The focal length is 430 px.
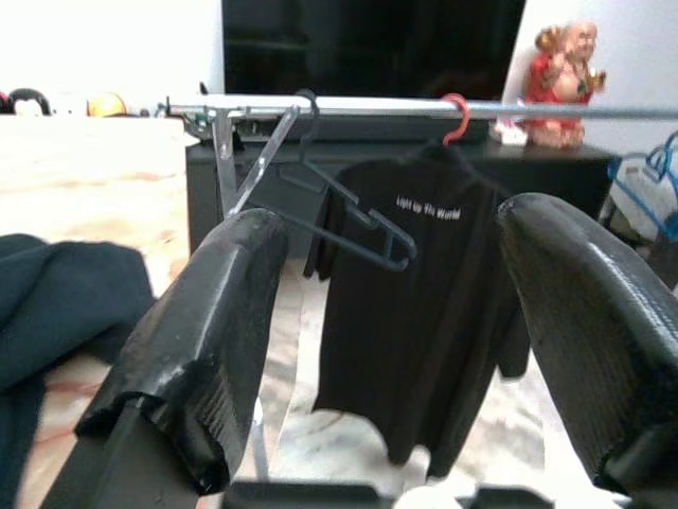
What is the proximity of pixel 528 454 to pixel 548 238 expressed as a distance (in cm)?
119.5

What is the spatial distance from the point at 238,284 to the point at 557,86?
1.897m

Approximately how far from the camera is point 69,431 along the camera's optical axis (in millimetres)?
188

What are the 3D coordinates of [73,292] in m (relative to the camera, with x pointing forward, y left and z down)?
(0.212, 0.133, 0.021)

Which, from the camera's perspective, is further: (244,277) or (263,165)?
(263,165)

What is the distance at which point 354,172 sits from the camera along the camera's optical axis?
69.9cm

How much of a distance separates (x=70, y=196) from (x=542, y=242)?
0.455m

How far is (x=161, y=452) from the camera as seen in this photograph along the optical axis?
6.1cm

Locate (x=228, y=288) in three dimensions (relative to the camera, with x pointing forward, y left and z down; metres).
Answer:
(0.066, 0.017, 0.006)

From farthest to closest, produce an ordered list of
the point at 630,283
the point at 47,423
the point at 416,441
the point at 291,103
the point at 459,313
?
the point at 416,441
the point at 459,313
the point at 291,103
the point at 47,423
the point at 630,283

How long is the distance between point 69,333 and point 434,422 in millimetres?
791

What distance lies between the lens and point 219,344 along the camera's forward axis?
2.38 inches

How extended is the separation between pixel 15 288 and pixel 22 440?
0.066 meters

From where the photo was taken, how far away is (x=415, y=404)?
0.835 meters

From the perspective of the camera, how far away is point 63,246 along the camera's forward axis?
0.711ft

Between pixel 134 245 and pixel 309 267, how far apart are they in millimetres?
584

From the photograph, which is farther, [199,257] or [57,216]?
[57,216]

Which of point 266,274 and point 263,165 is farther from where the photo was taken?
point 263,165

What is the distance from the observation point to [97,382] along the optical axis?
0.692ft

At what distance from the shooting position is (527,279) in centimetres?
8.9

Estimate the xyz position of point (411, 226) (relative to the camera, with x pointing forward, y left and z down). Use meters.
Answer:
(0.669, -0.112, -0.037)

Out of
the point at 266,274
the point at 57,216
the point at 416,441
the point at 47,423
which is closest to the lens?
the point at 266,274

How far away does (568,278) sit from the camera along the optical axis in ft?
0.241
